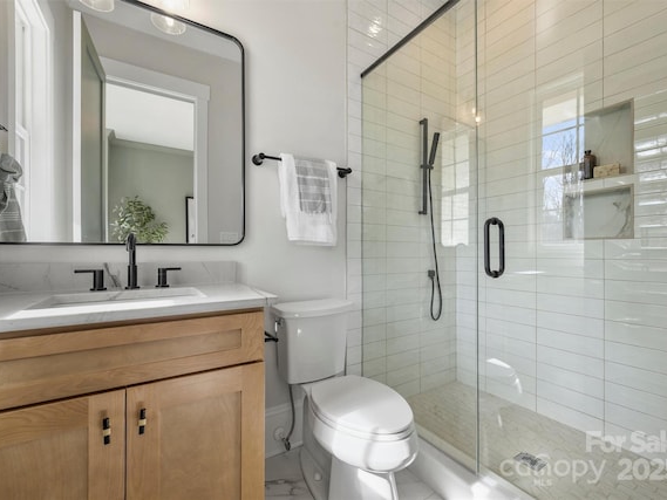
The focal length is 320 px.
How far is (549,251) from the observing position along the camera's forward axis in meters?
1.68

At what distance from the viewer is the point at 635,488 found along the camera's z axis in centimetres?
130

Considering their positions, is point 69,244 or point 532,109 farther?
point 532,109

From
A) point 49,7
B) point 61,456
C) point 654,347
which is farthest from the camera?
point 654,347

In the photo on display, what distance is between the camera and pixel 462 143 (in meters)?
1.78

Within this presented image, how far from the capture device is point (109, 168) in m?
1.30

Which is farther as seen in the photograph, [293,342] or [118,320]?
[293,342]

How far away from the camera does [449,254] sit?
1899 mm

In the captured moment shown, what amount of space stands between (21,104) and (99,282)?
694 mm

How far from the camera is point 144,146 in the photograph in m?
1.36

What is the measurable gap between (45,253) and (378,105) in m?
1.74

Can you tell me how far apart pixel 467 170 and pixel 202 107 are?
1373mm

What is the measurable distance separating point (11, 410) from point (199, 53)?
1.46 metres

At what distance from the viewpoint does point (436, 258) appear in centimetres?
193

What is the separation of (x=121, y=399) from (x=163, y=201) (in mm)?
830

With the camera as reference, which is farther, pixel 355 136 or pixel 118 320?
pixel 355 136

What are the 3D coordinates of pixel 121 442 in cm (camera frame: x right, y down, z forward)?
(-55, 50, 84)

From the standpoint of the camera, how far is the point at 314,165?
63.8 inches

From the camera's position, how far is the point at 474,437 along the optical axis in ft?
4.88

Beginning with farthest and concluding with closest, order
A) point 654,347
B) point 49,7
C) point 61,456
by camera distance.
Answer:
1. point 654,347
2. point 49,7
3. point 61,456

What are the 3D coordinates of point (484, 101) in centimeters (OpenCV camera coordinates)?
(82, -81, 176)

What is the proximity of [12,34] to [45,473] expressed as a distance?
4.67 ft

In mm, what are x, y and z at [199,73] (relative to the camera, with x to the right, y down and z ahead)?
(-609, -807, 1471)
